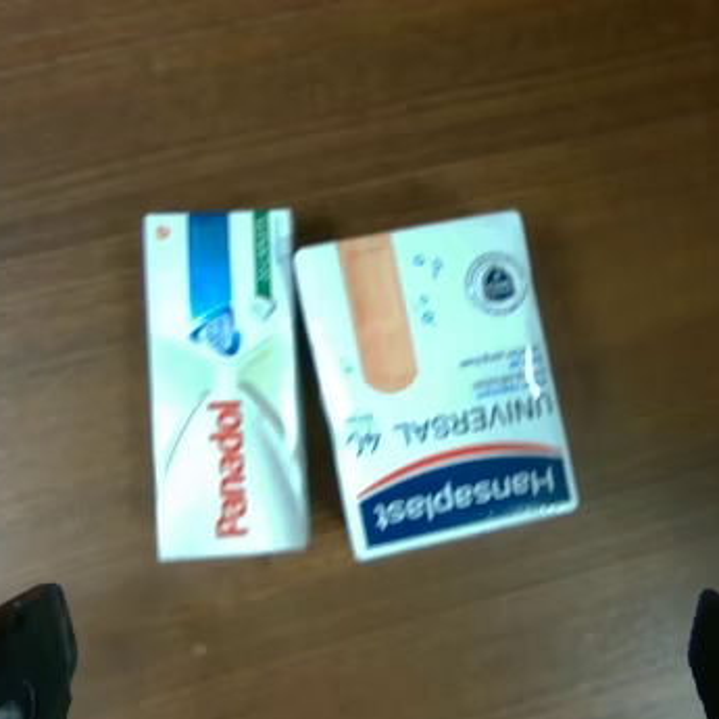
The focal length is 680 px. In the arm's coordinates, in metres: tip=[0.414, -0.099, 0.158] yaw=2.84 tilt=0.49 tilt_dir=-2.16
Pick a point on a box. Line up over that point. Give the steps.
Box: at (228, 428)
Going straight down, the gripper lands at: (342, 493)
Offset right in the image: about -0.039 m
Offset up in the image: about 0.021 m
Image right, in the arm's axes = (cos(yaw), sin(yaw)) = (cos(2.84), sin(2.84)) = (-0.955, 0.297)
Image up, in the arm's axes = (-sin(yaw), cos(yaw)) = (-0.297, -0.955)
Move = offset right * image right + offset up * image up = -0.039 * (-0.955, 0.297) + 0.021 * (-0.297, -0.955) = (0.031, -0.032) m
Target = tip + move = (0.414, -0.099) + (0.031, -0.032) = (0.445, -0.131) m
Length of the move = sqrt(0.031^2 + (-0.032)^2) = 0.045 m
Lined up to begin with (within 0.02 m)? 0.045 >= 0.02, so no
